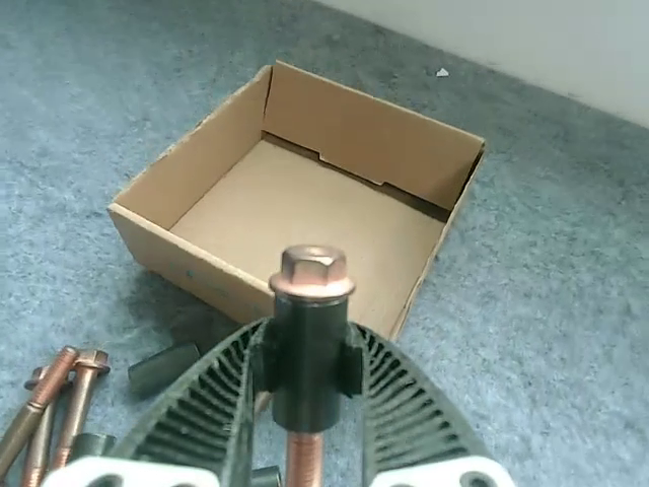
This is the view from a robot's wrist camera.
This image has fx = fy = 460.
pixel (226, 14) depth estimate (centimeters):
42.6
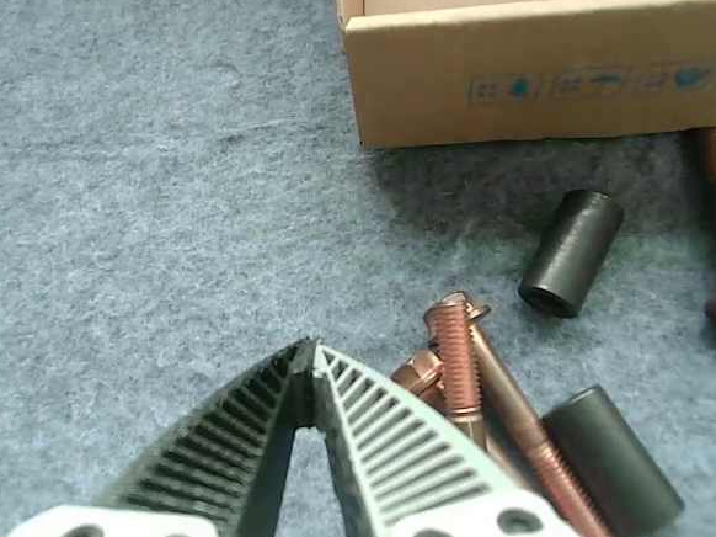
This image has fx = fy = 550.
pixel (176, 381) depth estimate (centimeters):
17.3
